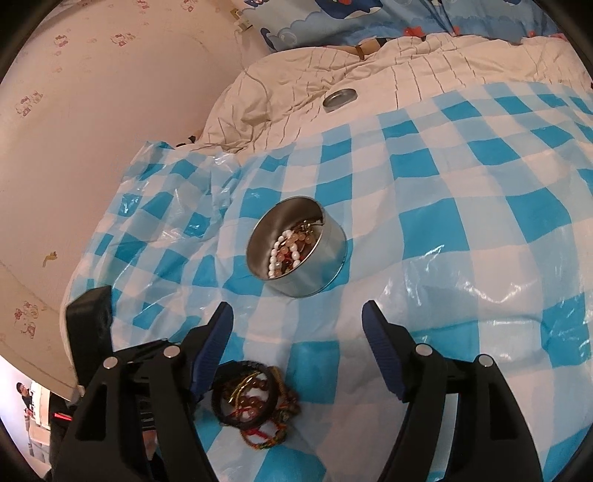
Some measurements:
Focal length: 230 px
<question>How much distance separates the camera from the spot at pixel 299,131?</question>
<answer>About 50.3 cm</answer>
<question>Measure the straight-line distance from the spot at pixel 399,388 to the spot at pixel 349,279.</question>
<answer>About 14.3 cm</answer>
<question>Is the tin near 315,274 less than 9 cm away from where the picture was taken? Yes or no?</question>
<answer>No</answer>
